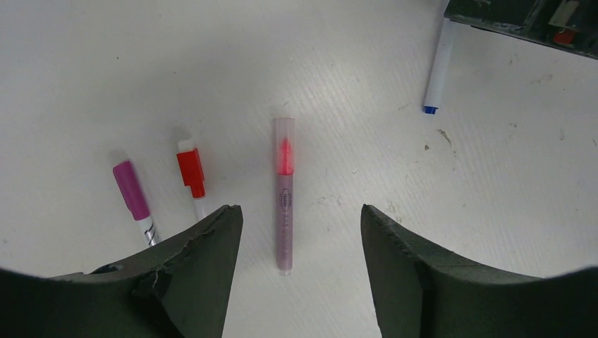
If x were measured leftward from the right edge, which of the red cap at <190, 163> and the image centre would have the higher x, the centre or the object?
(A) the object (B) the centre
A
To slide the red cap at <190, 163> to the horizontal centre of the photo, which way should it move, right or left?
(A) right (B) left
A
